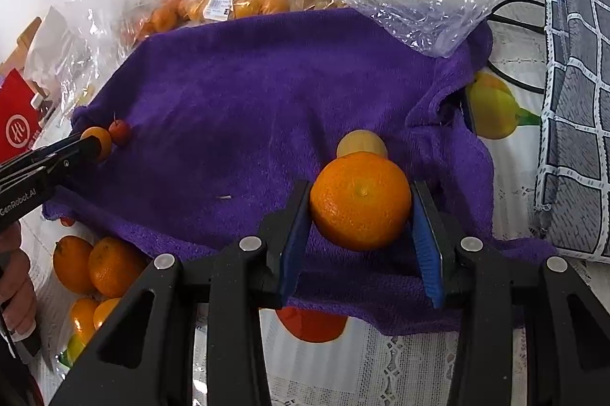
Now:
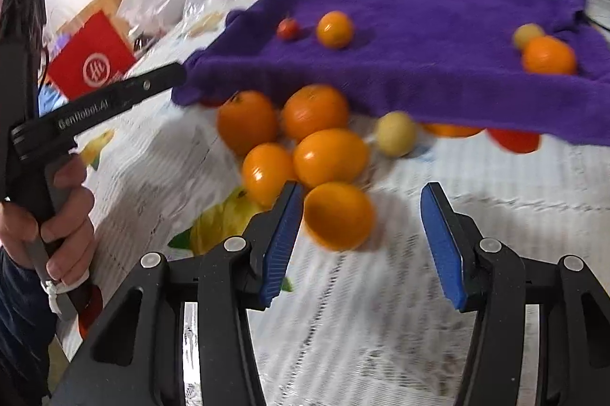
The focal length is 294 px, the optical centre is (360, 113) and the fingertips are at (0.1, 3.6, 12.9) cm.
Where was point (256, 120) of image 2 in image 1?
[74, 269]
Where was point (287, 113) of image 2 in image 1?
[90, 269]
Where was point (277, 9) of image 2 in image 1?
[118, 98]
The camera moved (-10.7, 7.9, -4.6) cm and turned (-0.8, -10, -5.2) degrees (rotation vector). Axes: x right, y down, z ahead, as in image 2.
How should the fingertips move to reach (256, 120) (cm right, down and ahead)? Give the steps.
Match in image 1: (74, 269)
Lens distortion: too large to triangulate
Estimated depth ≈ 17.2 cm
Right of the camera ≈ -6.3 cm
Down from the camera ≈ 0.4 cm
From the fingertips = (right, down, depth) - fingertips = (-6.3, 0.4, 17.2) - (0.1, 3.6, 12.9) = (-6.4, -3.2, 4.3) cm
Would the fingertips close on that exact spot? no
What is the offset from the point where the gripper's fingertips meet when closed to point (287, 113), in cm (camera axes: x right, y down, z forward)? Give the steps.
Match in image 1: (90, 269)
Lens distortion: too large to triangulate
Estimated depth ≈ 17.4 cm
Right of the camera = (x - centre x) × depth / focal length = (287 - 360) × 17.4 / 294 = -4.3 cm
Down from the camera = (y - centre y) × depth / focal length = (113 - 113) × 17.4 / 294 = 0.0 cm
From the fingertips = (right, down, depth) - fingertips = (-4.3, 0.0, 17.4) - (0.1, 3.6, 12.9) = (-4.4, -3.6, 4.5) cm
Would the fingertips close on that exact spot? no
